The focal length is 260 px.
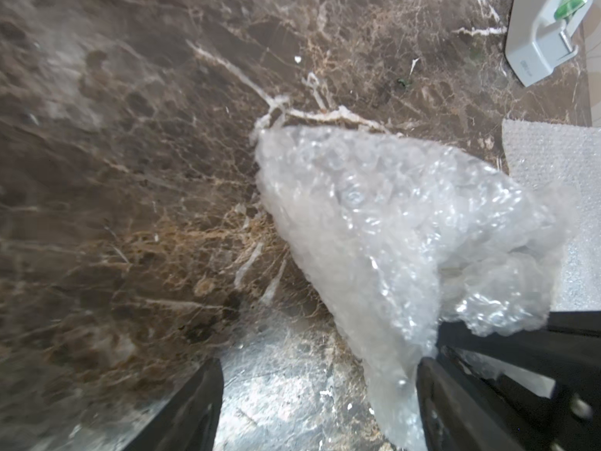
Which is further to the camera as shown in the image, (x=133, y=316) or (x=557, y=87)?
(x=557, y=87)

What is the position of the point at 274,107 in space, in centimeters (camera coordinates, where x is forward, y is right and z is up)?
(14.1, -1.3, 5.9)

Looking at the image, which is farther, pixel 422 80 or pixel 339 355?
pixel 422 80

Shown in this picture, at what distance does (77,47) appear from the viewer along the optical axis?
0.106 meters

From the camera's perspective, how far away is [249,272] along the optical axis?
13.0 cm

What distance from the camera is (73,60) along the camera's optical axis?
0.106 metres

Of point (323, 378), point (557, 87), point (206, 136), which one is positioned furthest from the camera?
point (557, 87)

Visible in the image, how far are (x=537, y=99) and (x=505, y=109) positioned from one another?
0.271 feet

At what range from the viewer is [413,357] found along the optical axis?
0.328ft

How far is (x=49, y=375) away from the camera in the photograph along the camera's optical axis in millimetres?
98

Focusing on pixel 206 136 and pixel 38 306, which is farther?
pixel 206 136

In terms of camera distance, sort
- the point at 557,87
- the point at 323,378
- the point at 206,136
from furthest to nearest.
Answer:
the point at 557,87
the point at 323,378
the point at 206,136

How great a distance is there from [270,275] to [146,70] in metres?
0.102

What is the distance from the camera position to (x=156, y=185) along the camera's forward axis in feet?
0.378

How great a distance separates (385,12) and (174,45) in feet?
0.487

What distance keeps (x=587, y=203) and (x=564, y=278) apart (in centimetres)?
12.4

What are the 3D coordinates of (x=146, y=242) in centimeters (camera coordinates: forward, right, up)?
(11.2, -6.4, -0.7)

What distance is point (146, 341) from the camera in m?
0.111

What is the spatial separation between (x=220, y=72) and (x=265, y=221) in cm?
7.1

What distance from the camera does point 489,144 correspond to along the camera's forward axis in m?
0.236

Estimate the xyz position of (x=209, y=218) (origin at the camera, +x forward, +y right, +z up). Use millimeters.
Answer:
(124, -42, 3)

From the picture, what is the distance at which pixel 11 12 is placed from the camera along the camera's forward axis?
9.9cm
